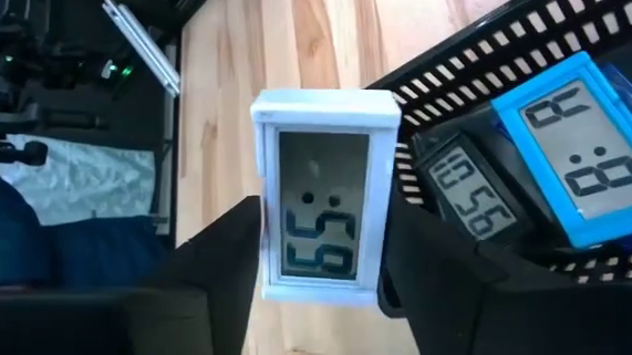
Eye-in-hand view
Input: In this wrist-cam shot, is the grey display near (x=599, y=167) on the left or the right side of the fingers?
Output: right
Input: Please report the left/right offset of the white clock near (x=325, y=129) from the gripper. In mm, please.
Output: left by 3 millimeters
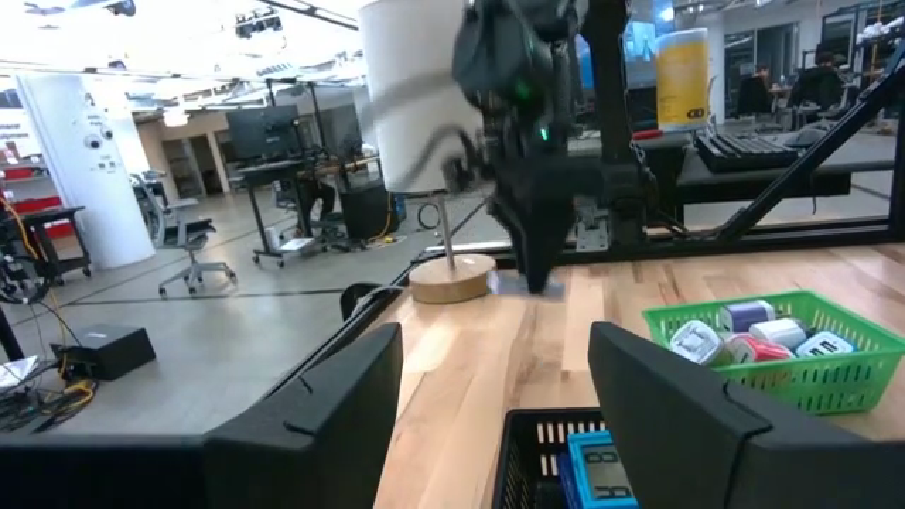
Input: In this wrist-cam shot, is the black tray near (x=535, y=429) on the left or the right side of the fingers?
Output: right
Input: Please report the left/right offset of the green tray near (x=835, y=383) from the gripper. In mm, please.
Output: right by 257 millimeters
